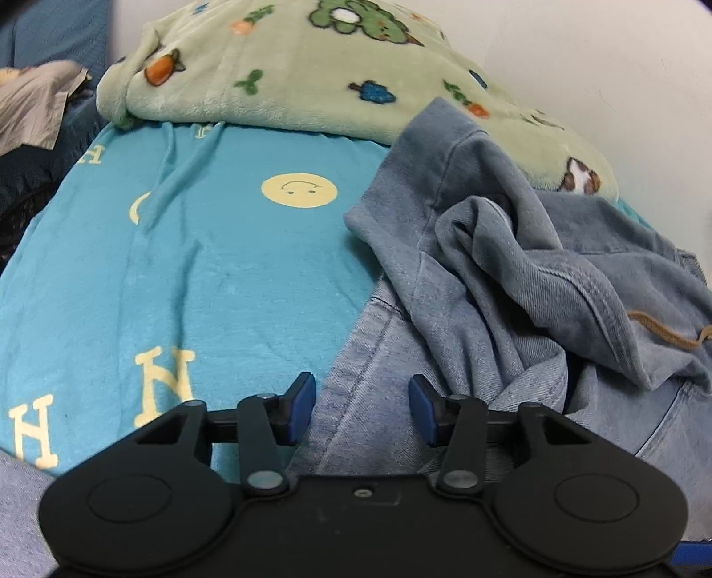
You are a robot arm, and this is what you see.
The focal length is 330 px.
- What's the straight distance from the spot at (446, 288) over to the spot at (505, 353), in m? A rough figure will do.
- Close to 0.05 m.
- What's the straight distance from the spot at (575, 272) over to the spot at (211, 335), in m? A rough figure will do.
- Close to 0.18 m.
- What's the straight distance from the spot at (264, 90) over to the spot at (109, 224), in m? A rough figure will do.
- Close to 0.24 m.
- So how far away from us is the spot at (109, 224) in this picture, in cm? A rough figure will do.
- 20 cm or so.
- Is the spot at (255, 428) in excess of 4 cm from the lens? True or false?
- True.
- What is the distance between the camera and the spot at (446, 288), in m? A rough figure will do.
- Looks like 0.17 m.
